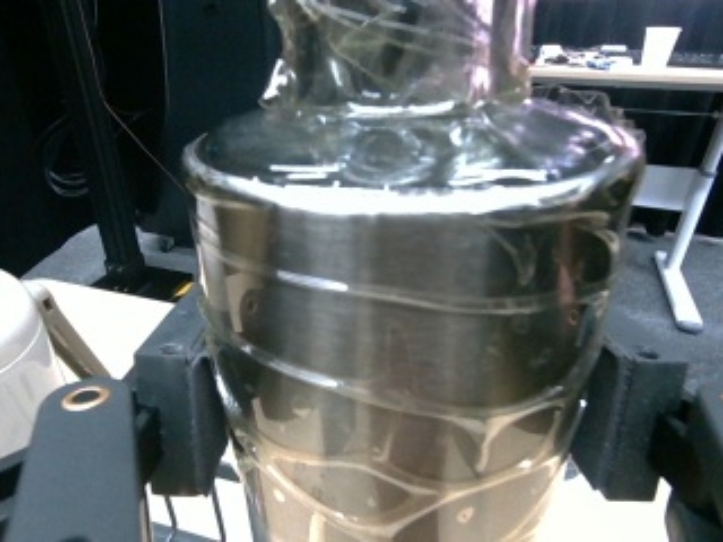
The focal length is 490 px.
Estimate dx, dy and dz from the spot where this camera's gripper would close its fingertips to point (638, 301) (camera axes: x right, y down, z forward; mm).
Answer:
(947, 99, 1607)

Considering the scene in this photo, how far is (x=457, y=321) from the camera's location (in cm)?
5.6

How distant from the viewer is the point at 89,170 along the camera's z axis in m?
1.407

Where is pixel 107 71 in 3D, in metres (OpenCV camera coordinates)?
(-0.742, -0.584, 1.396)

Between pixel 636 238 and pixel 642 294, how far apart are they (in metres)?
0.437

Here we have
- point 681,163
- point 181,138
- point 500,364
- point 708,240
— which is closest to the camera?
point 500,364

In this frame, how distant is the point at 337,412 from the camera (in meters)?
0.062

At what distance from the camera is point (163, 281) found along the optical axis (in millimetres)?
1658

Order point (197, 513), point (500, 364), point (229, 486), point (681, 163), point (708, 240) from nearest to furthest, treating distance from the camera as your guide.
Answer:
point (500, 364)
point (197, 513)
point (229, 486)
point (681, 163)
point (708, 240)

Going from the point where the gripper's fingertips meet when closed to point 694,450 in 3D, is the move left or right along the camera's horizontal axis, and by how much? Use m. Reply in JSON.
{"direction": "right", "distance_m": 0.040}

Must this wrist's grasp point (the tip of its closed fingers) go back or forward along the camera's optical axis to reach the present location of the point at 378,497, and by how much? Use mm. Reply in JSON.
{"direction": "back", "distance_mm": 46}

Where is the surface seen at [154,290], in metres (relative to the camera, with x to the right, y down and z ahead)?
(-0.690, 0.064, 1.611)

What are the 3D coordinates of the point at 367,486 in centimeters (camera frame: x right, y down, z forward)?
(0.1, 2.9, 6.6)

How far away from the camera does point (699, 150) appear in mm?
1856

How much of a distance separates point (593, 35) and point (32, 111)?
182.7 centimetres

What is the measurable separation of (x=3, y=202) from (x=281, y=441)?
5.289 feet

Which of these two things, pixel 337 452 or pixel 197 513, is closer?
pixel 337 452

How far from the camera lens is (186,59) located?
59.06 inches

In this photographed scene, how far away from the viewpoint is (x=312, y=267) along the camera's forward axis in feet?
0.179

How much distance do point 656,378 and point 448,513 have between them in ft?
0.120

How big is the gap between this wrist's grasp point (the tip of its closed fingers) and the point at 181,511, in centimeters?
25.8

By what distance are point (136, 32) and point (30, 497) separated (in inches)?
67.59

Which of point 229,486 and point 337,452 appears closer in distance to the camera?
point 337,452

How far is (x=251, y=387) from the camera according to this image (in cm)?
6.7

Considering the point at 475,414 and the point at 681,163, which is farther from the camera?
the point at 681,163

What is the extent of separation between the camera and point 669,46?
1237 millimetres

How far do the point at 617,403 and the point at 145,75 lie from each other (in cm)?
174.1
